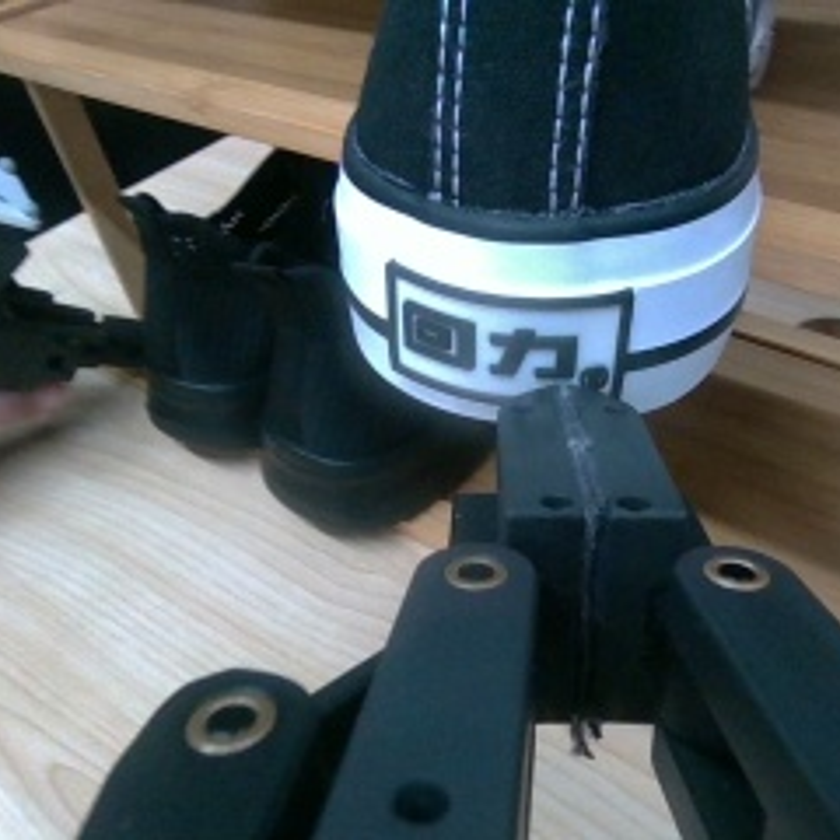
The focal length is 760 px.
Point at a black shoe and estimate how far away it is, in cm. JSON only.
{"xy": [551, 187], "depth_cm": 12.7}
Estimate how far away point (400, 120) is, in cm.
13.2
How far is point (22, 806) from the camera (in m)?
0.272
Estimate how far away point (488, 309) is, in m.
0.133
